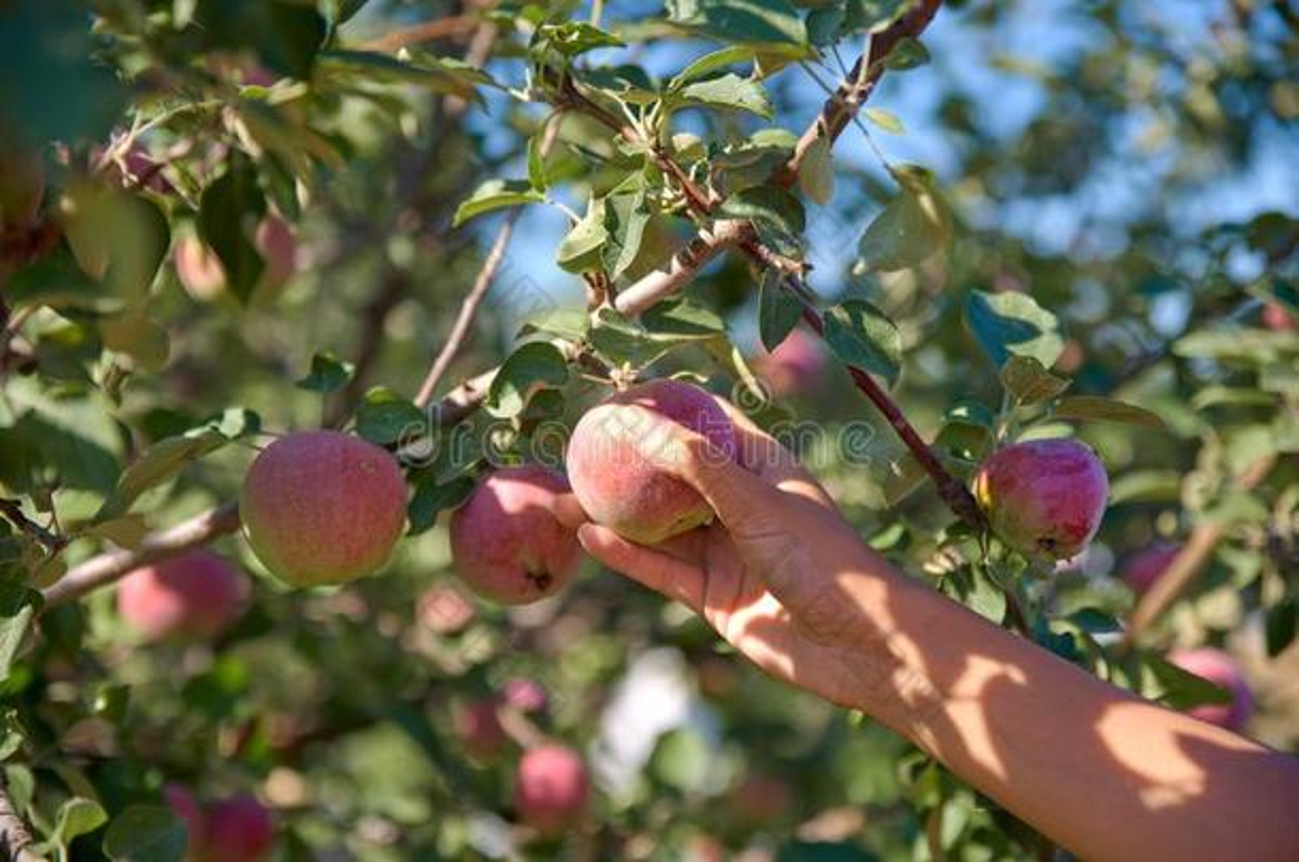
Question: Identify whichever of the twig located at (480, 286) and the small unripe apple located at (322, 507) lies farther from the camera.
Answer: twig

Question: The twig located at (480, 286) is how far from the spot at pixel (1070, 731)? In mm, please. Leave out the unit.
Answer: 347

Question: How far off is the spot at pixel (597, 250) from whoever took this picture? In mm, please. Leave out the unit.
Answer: 849

